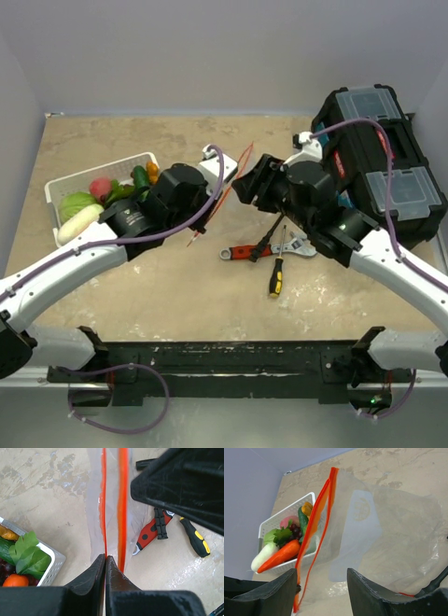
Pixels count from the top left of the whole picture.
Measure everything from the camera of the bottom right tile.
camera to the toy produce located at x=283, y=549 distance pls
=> about 46.3 cm
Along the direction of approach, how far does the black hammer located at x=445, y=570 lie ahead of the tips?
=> about 7.4 cm
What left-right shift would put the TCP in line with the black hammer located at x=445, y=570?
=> right by 23.0 cm
